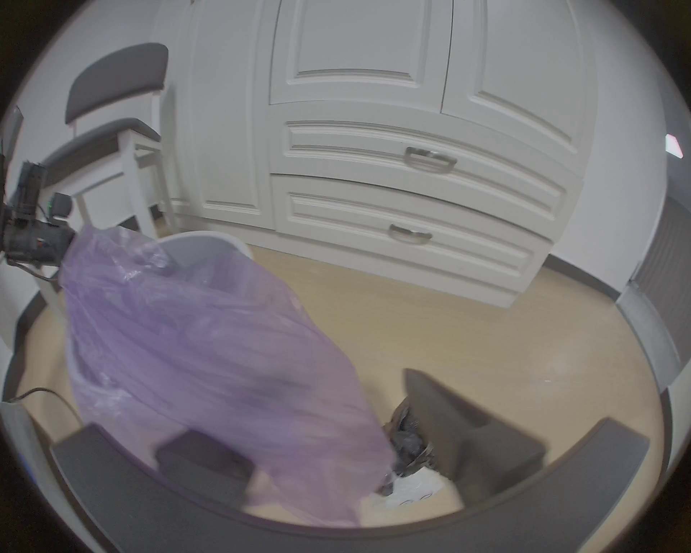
Operator: between the surface at 238,170 and the surface at 514,226 which is further from camera
Robot: the surface at 238,170
Operator: What's the distance from my viewpoint to the surface at 272,234? (Unit: cm)
Robot: approx. 59.1 cm
Operator: What's the camera depth reading for the surface at 373,350? (Unit: cm)
Robot: approx. 37.3 cm
Operator: camera to the surface at 410,258 distance pls
(Unit: cm)
Robot: approx. 49.4 cm
Operator: How do the surface at 461,206 and the surface at 416,117 compare, which is closer to the camera?
Robot: the surface at 416,117
Operator: How far is the surface at 373,350 to the surface at 416,117? (Unit: cm)
Robot: approx. 48.8 cm
